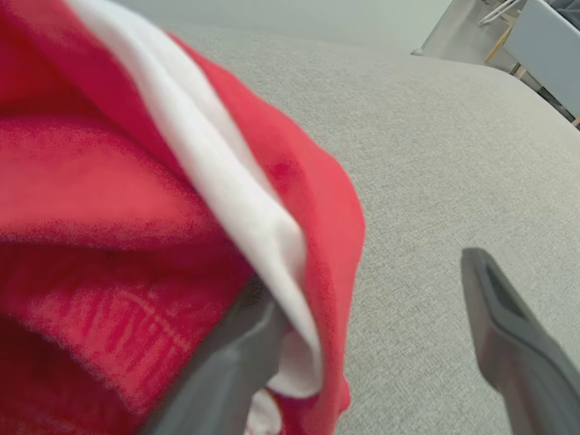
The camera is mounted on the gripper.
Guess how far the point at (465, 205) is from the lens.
34.8 cm
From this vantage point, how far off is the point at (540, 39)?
203.4 cm
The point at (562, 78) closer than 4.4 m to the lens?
yes
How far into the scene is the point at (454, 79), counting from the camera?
57.5 cm
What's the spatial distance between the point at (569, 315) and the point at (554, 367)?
31.2 cm
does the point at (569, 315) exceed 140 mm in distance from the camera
yes
